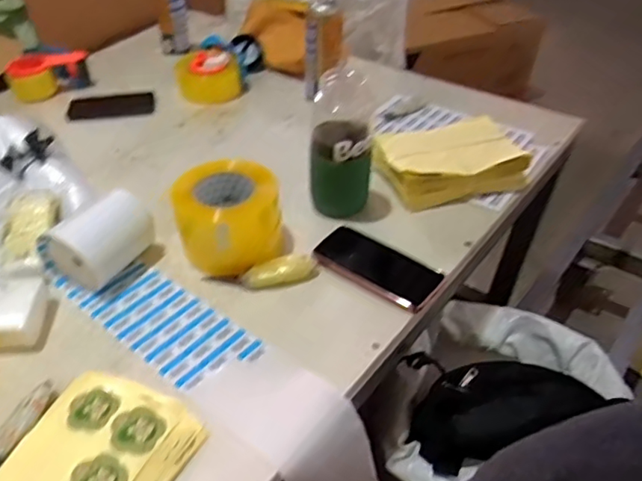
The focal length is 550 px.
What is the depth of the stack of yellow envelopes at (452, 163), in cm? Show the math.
Edge pixels: (384, 178), (528, 151)
True size ≈ 21.9 cm
Apparent size = √((528 − 384)² + (178 − 151)²) = 147 px
Depth = focal length × true size ÷ apparent size = 550 × 21.9 ÷ 147 = 81.9 cm
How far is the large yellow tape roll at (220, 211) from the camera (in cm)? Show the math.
Edge pixels: (227, 159), (227, 278)
True size ≈ 15.8 cm
Apparent size = 278 − 159 = 119 px
Depth = focal length × true size ÷ apparent size = 550 × 15.8 ÷ 119 = 73.0 cm
